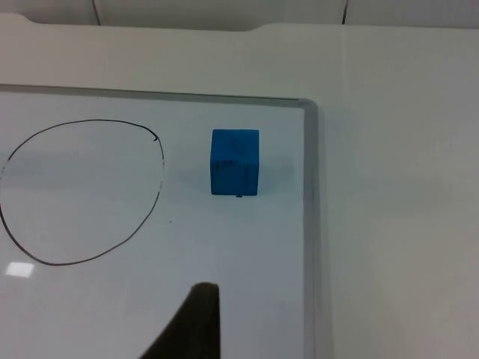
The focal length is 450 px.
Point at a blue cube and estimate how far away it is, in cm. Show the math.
Pixel: (235, 161)
Opposite edges: (235, 129), (235, 195)
Size in pixels = 195 - 129 = 66 px
True size ≈ 6.9 cm
Depth = focal length · true size / size in pixels = 450 · 6.9 / 66 = 47.0 cm
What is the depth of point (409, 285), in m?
0.416
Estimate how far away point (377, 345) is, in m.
0.379
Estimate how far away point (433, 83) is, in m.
0.611
